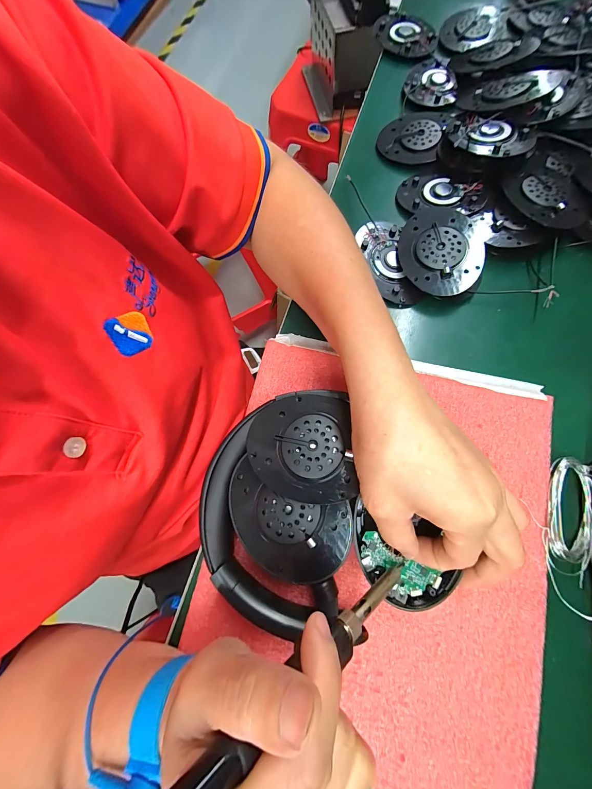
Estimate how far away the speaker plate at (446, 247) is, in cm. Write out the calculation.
Edge pixels: (440, 207), (440, 298)
Real span ≈ 8.0 cm
Apparent span = 298 - 207 = 91 px
Focal length ≈ 300 px
Distance = focal length * real span / apparent span = 300 * 8.0 / 91 = 26.4 cm
